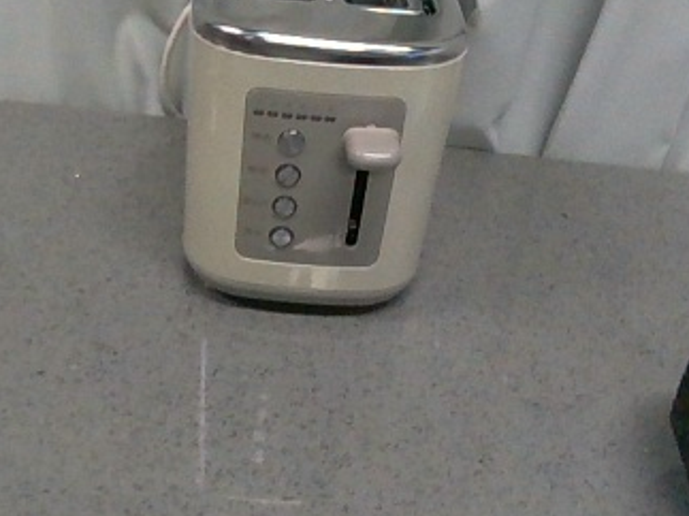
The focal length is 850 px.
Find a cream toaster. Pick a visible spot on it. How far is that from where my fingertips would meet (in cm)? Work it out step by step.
Where the fingertips would meet: at (320, 380), depth: about 10.2 cm
Cream toaster: at (327, 22), depth: about 44.4 cm
Forward = object depth - fingertip depth = 44.4 - 10.2 = 34.2 cm
Right of the fingertips: about 3.9 cm
Down from the fingertips: about -12.4 cm
Distance = sqrt(forward^2 + right^2 + down^2) = sqrt(34.2^2 + 3.9^2 + (-12.4)^2) = 36.6 cm
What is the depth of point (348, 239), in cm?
49.2
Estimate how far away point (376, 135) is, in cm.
43.9
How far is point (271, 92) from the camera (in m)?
0.44
